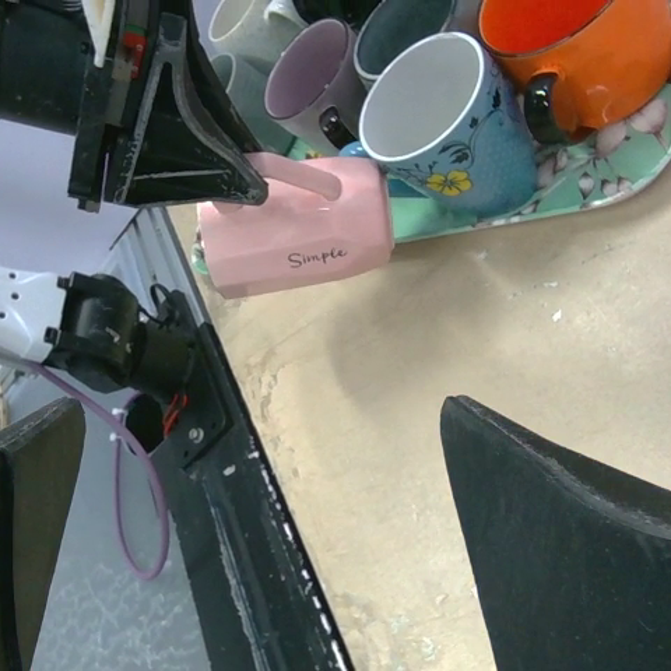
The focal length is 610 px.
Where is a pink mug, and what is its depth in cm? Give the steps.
Location: (308, 238)
Opposite edges: (200, 233), (387, 201)
Size in the image = √((387 − 200)² + (233 − 201)²) = 190 px
True size ≈ 11.1 cm
Distance from the camera = focal length × true size / size in the image = 610 × 11.1 / 190 = 35.6 cm
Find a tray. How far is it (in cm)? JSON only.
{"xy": [596, 171], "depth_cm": 36.3}
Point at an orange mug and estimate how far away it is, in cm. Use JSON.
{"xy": [585, 52], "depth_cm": 31.2}
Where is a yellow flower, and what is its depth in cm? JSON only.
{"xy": [452, 182], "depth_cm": 35.1}
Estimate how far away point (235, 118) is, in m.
0.31
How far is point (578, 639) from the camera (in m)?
0.08
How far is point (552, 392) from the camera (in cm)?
34.4
